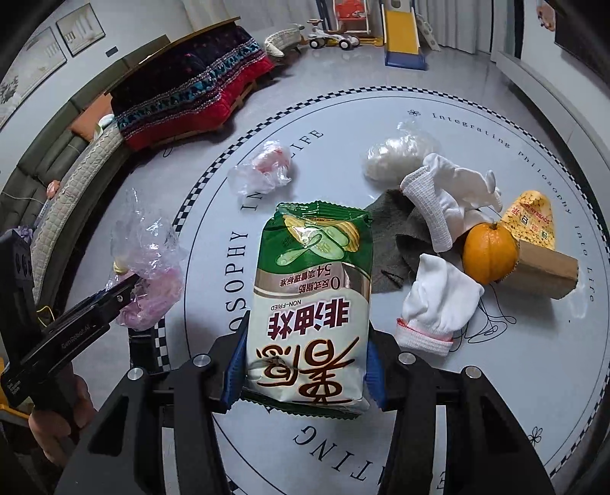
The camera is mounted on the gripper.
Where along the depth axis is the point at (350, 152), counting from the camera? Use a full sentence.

The camera depth at the point at (350, 152) is 30.9 centimetres.

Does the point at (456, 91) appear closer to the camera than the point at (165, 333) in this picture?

nope

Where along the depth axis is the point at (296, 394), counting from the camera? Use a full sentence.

The point at (296, 394) lies at roughly 7.8 centimetres from the camera.

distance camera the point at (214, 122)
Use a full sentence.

The camera is separated from the point at (214, 122) by 107.4 centimetres.

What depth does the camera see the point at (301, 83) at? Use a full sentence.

The point at (301, 83) lies at roughly 138.5 centimetres from the camera.

